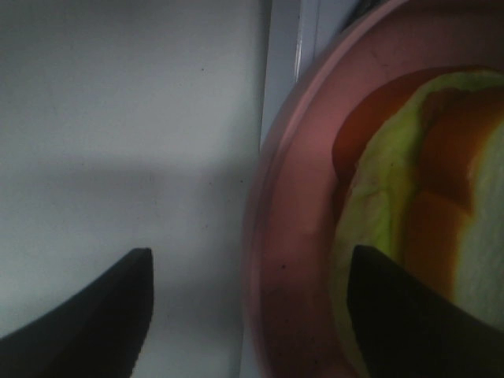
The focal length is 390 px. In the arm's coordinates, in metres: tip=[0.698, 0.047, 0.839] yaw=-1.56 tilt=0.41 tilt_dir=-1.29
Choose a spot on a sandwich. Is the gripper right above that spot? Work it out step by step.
Sandwich: at (417, 198)
Going straight down, the gripper lands at: (178, 190)
Offset right in the image ≈ 0.081 m
Offset up in the image ≈ 0.011 m (measured in the arm's xy plane; from this camera angle, the point appears below the landing spot)
Image right, in the arm's axes = (cos(yaw), sin(yaw)) = (cos(-1.56), sin(-1.56)) = (0.011, -1.000)
Image up, in the arm's axes = (-sin(yaw), cos(yaw)) = (1.000, 0.011)
Move = offset right × image right + offset up × image up = 0.081 × (0.011, -1.000) + 0.011 × (1.000, 0.011) = (0.012, -0.081) m
Target = tip + move = (0.698, 0.047) + (0.012, -0.081) = (0.710, -0.034) m
Distance to move = √(0.012² + (-0.081)²) = 0.082 m
Lined up (within 0.02 m)? 0.082 ≥ 0.02, so no
